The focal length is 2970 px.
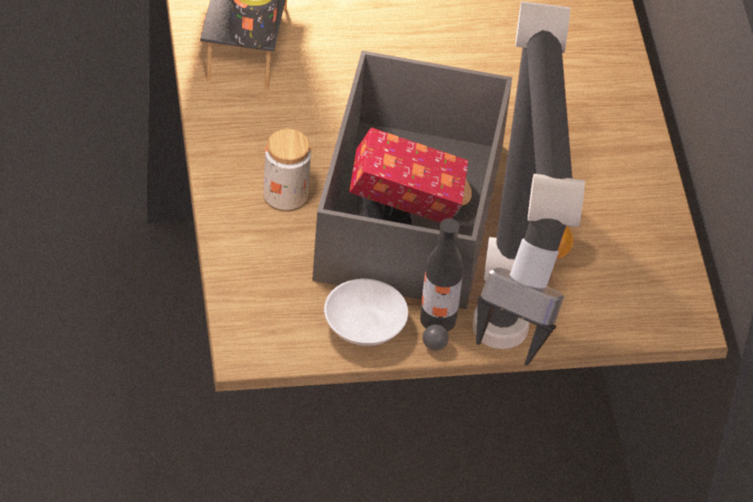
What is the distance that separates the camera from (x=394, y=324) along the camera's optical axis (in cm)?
482.9

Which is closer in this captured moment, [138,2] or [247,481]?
[247,481]

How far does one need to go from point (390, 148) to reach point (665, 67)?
701 millimetres

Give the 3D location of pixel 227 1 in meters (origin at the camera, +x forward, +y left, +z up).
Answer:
(5.143, 0.259, 0.432)

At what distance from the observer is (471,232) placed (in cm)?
499.0

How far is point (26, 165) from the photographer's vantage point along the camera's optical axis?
20.402 feet

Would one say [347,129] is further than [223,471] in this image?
No

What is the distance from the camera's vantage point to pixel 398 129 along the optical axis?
16.853ft

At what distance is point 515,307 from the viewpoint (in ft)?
14.331

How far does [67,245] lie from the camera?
6.078 meters

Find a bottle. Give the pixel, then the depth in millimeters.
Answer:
(443, 279), 4742 millimeters

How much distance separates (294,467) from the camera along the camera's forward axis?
225.94 inches

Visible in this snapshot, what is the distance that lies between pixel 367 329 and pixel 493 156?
354mm

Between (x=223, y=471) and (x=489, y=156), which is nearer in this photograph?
(x=489, y=156)

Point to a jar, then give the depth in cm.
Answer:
(287,169), 491.9 cm

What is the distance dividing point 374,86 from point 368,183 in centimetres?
33.2

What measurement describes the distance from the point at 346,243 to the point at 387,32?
2.021ft

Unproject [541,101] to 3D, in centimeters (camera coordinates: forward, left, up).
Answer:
(440.4, -24.5, 22.2)

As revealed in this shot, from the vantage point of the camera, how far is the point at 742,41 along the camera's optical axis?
15.581 feet
